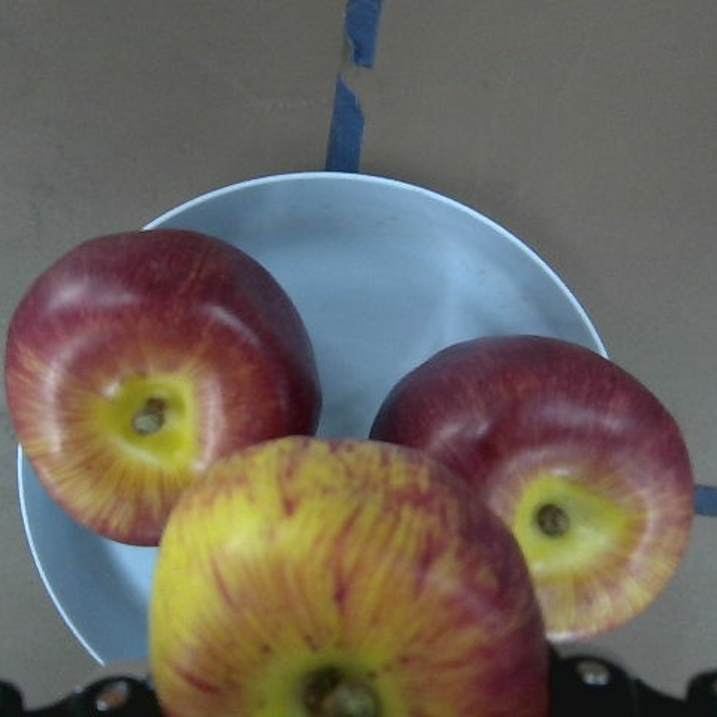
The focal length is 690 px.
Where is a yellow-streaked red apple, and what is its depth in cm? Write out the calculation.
Pixel: (563, 441)
Opposite edges: (451, 345), (664, 587)
Span in pixels = sqrt((664 - 451)^2 + (587 - 345)^2) = 322 px
Actual span: about 7.4 cm
Distance from the camera = focal length * actual span / span in pixels = 690 * 7.4 / 322 = 15.9 cm
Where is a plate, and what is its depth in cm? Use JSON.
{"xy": [395, 272], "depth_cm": 20.7}
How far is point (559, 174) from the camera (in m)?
0.206
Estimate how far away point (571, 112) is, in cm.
20.3
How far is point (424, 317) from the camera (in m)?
0.211
